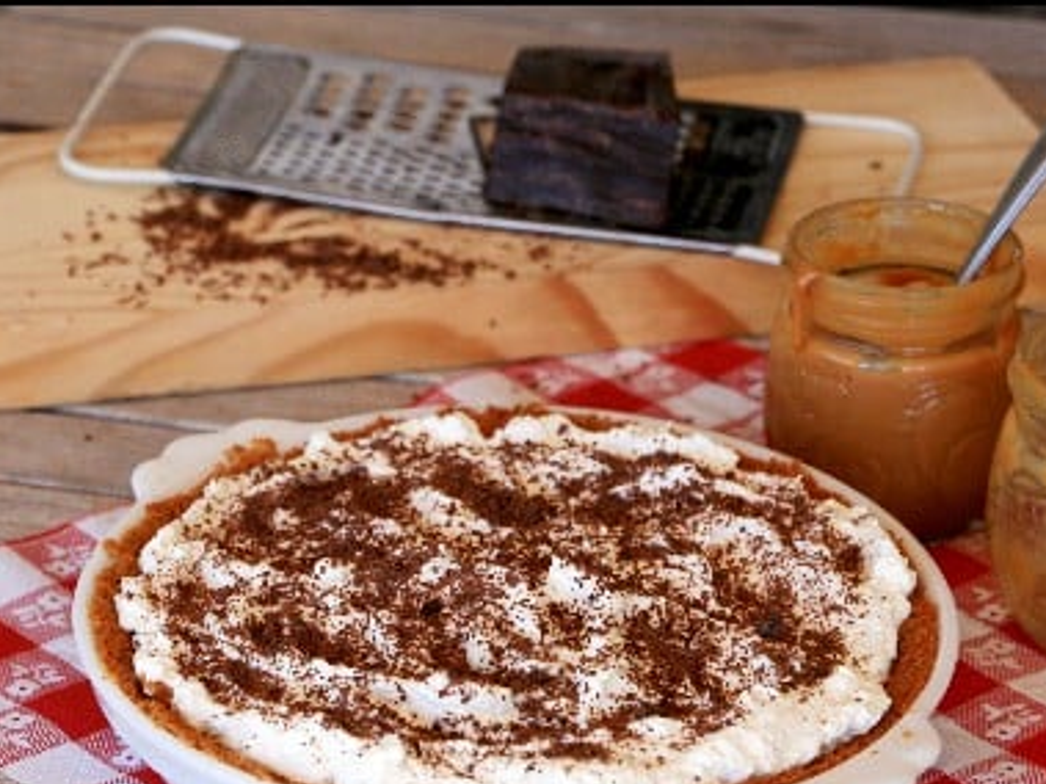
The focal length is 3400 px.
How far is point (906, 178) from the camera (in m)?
1.28
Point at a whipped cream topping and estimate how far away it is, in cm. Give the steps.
Location: (520, 614)
Opposite edges: (117, 608), (906, 614)
Size in the image = sqrt((906 - 117)**2 + (614 - 608)**2) = 789 px
Actual size ~ 22.5 cm
Distance = focal length * actual size / size in the image = 3400 * 22.5 / 789 = 97.0 cm
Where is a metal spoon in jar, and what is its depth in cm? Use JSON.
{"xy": [1041, 164], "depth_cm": 104.6}
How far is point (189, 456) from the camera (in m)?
1.05
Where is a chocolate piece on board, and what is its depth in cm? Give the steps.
Location: (586, 136)
Opposite edges: (498, 125), (677, 144)
Size in the image = sqrt((677 - 498)**2 + (144 - 125)**2) = 180 px
Actual size ~ 6.6 cm
Distance = focal length * actual size / size in the image = 3400 * 6.6 / 180 = 124.7 cm
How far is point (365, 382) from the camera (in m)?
1.21
